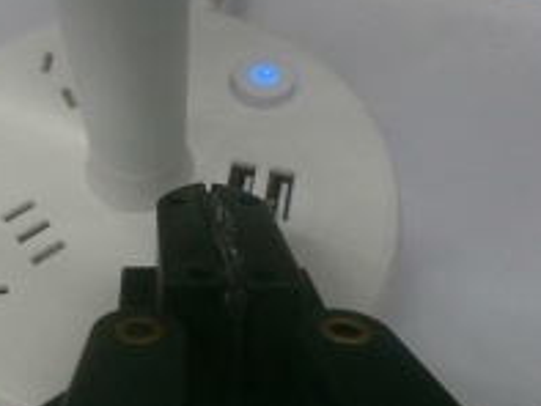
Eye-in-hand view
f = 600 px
Compute the depth difference, point (x=484, y=379) minus point (x=135, y=399). Report lengths in centimetres. 9.3 cm
Compared with point (x=470, y=281), is point (x=457, y=127) closer to the camera? Reply YES or NO. NO
Who is nearer to the camera, the power button seen at (x=262, y=78) or point (x=341, y=267)? point (x=341, y=267)
